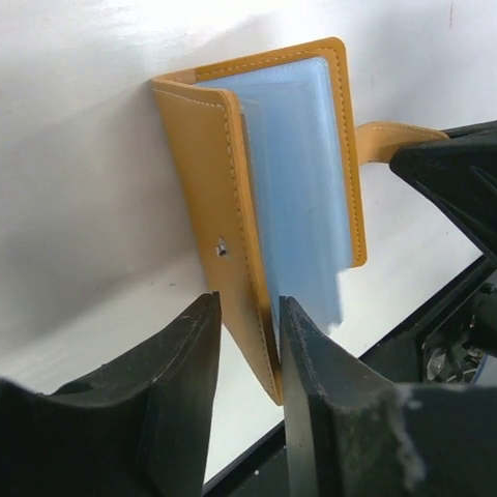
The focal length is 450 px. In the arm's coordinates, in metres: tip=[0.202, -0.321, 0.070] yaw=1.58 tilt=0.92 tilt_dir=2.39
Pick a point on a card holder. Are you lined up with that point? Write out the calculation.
Card holder: at (269, 149)
Where the gripper would land if it went straight down: (250, 303)
Gap right in the picture: about 0.014 m
Gap up in the picture: about 0.050 m
Picture right, in the arm's axes = (cos(yaw), sin(yaw)) = (cos(1.58), sin(1.58)) = (-0.009, 1.000)
Picture up, in the arm's axes = (-sin(yaw), cos(yaw)) = (-1.000, -0.009)
Move = gap right * picture right + gap up * picture up = 0.014 * (-0.009, 1.000) + 0.050 * (-1.000, -0.009) = (-0.050, 0.014) m
Goal = tip + move = (0.202, -0.321) + (-0.050, 0.014) = (0.152, -0.307) m
Distance to move = sqrt((-0.050)^2 + 0.014^2) = 0.052 m
Lined up (within 0.02 m)? 0.052 >= 0.02, so no
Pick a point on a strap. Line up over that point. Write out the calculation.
Strap: at (382, 135)
Where the gripper would land if it went straight down: (250, 303)
Gap right in the picture: about 0.095 m
Gap up in the picture: about 0.053 m
Picture right, in the arm's axes = (cos(yaw), sin(yaw)) = (cos(1.58), sin(1.58)) = (-0.009, 1.000)
Picture up, in the arm's axes = (-sin(yaw), cos(yaw)) = (-1.000, -0.009)
Move = gap right * picture right + gap up * picture up = 0.095 * (-0.009, 1.000) + 0.053 * (-1.000, -0.009) = (-0.054, 0.095) m
Goal = tip + move = (0.202, -0.321) + (-0.054, 0.095) = (0.148, -0.226) m
Distance to move = sqrt((-0.054)^2 + 0.095^2) = 0.109 m
Lined up before moving (within 0.02 m)? 0.109 >= 0.02, so no
